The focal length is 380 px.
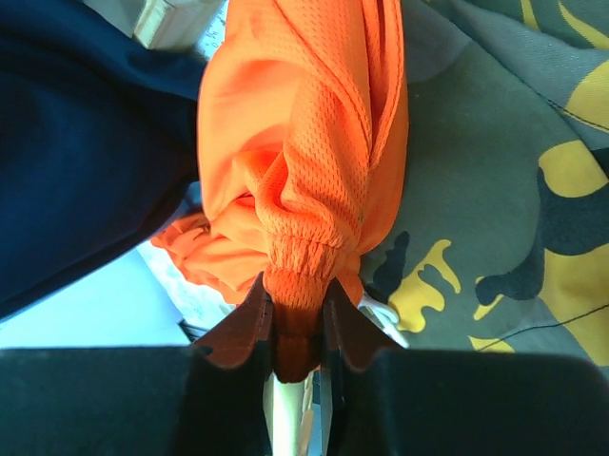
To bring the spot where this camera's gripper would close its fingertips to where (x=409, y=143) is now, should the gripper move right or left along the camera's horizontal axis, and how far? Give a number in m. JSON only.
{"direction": "right", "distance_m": 0.056}

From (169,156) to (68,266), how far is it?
0.372ft

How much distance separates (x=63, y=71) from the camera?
28.2 centimetres

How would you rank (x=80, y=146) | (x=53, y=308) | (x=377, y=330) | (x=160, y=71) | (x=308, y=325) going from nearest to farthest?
(x=377, y=330)
(x=308, y=325)
(x=80, y=146)
(x=160, y=71)
(x=53, y=308)

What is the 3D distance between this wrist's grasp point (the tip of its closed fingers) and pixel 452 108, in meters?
0.107

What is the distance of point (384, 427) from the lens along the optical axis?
0.038 metres

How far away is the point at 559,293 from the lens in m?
0.156

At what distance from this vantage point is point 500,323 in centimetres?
22.0

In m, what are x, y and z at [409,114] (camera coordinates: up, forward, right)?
(0.059, 0.187, 0.053)

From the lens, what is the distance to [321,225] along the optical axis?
0.110 metres

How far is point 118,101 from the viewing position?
301 millimetres

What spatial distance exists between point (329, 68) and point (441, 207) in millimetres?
122

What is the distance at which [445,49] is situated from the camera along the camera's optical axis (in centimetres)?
16.3

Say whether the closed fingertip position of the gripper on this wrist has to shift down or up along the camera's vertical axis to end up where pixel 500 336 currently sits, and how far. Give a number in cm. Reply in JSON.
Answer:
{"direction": "down", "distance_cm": 4.4}

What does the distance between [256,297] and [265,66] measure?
79mm

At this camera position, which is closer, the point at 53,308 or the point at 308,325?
the point at 308,325

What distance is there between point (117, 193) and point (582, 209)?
27.5cm

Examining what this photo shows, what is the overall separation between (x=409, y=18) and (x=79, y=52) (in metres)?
0.251

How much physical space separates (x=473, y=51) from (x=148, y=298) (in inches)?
33.29

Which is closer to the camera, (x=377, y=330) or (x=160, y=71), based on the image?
(x=377, y=330)

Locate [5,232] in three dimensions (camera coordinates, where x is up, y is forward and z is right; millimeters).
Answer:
(0, 228, -185)

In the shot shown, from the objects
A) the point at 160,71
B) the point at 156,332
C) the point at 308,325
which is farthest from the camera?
the point at 156,332

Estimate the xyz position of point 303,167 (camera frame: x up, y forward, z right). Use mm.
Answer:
(19, 110, -1)

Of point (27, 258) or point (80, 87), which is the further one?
point (80, 87)

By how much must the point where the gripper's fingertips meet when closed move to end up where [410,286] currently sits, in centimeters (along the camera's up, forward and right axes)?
(-1.8, 10.6, 7.4)

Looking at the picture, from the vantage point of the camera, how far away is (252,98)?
0.481 feet

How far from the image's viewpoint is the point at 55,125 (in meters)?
0.260
